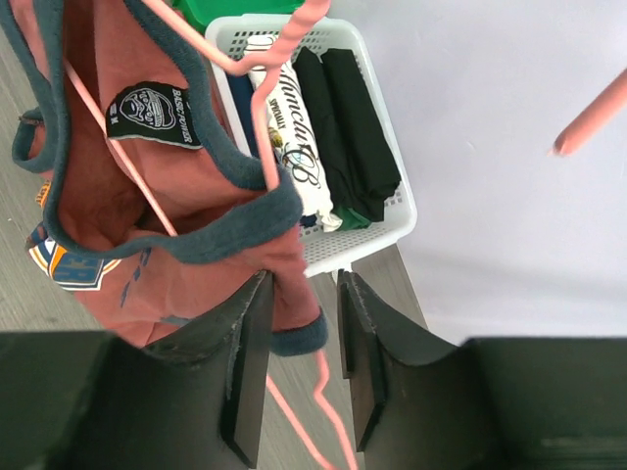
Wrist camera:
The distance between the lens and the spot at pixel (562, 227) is 484 millimetres.
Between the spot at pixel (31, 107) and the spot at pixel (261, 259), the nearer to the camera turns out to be the spot at pixel (261, 259).
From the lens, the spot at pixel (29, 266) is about 428 millimetres away.
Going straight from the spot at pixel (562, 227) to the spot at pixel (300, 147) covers 354 millimetres.
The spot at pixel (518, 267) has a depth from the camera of 551 millimetres.
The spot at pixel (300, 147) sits 518 millimetres from the camera.
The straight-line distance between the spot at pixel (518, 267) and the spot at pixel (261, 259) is 517 millimetres.
